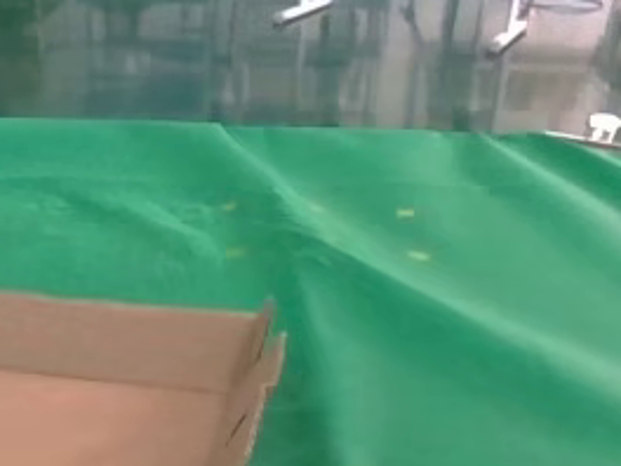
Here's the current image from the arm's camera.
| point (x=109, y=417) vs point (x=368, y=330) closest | Point (x=109, y=417). |
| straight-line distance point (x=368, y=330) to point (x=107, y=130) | 33 cm. |
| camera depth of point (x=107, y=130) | 71 cm. |
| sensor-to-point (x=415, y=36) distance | 380 cm. |
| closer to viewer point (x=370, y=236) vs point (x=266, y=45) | Point (x=370, y=236). |
